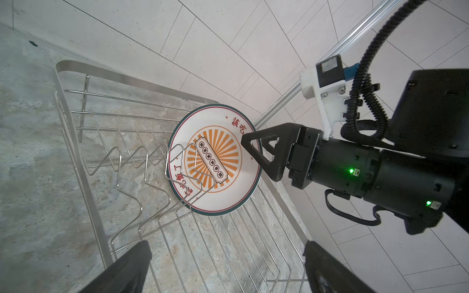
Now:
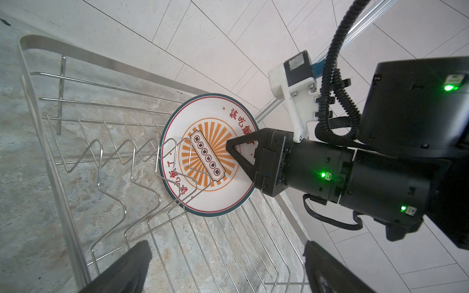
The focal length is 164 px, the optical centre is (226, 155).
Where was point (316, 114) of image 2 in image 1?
moved
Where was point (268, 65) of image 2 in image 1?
[269, 71]
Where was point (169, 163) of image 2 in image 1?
[176, 167]
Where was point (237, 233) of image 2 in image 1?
[239, 232]
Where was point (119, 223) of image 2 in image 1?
[133, 221]
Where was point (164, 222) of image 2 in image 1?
[172, 220]
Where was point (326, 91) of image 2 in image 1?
moved
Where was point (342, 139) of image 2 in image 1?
moved
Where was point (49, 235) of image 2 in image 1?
[75, 230]
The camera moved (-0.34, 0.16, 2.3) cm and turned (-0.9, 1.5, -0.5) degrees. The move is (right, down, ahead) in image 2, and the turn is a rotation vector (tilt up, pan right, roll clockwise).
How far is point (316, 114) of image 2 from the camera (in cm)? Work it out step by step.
Match in image 1: it moved, so can't triangulate
Depth by eye: about 17.8 cm
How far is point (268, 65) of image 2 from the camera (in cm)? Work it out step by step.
Match in image 1: (269, 71)
Lens distortion: small, but non-square pixels can throw off triangulation
Depth by eye: about 60.3 cm
